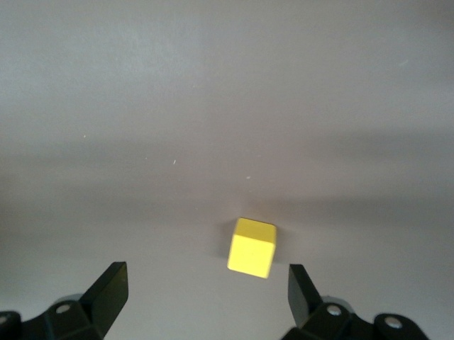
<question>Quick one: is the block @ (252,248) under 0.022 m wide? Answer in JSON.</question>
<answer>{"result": false}</answer>
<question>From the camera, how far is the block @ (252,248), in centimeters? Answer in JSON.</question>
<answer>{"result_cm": 31.9}</answer>
